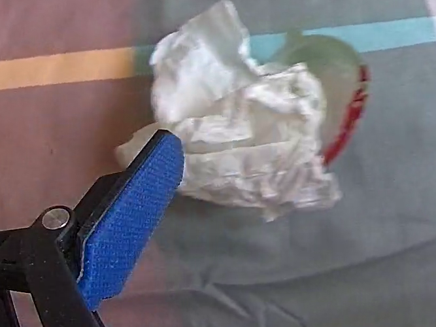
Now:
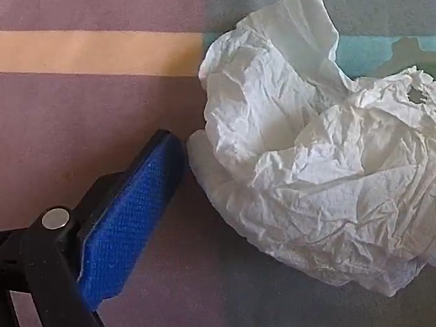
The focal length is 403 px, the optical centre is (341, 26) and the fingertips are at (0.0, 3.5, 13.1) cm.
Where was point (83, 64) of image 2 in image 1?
[59, 76]
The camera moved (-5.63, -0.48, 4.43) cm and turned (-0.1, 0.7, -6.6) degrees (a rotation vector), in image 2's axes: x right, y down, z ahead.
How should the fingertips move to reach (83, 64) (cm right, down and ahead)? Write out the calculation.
Same point in image 1: (59, 76)
Lens distortion: too large to triangulate
Depth ≈ 11.5 cm
Right of the camera ≈ -8.7 cm
Down from the camera ≈ 1.3 cm
Offset = (right, down, depth) - fingertips = (-8.7, 1.3, 11.5) - (0.0, 3.5, 13.1) = (-8.7, -2.2, -1.6) cm
Between the fingers? no
